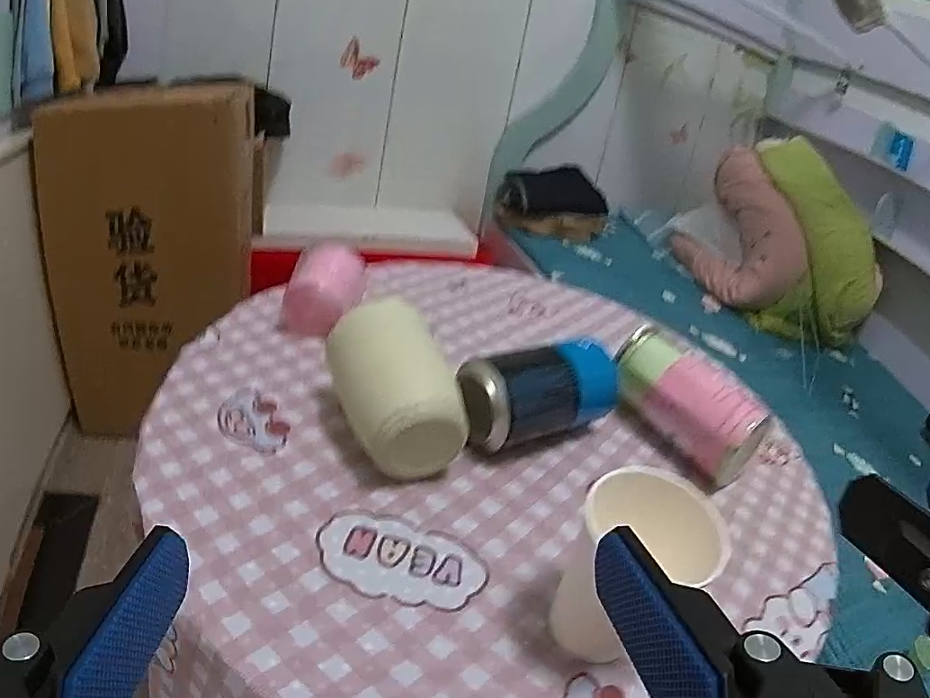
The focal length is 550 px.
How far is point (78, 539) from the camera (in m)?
1.04
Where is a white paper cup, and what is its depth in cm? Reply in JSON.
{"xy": [677, 524], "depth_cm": 24.3}
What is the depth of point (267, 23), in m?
1.39
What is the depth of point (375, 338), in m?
0.35
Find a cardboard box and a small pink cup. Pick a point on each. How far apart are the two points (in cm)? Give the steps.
Cardboard box: at (143, 175), depth ~ 95.0 cm
Small pink cup: at (327, 281), depth ~ 46.1 cm
Gap across the image ~ 53.3 cm
Depth gap = 95.0 - 46.1 = 48.9 cm
Distance = sqrt(gap across the image**2 + depth gap**2) = sqrt(53.3**2 + 48.9**2) = 72.3 cm
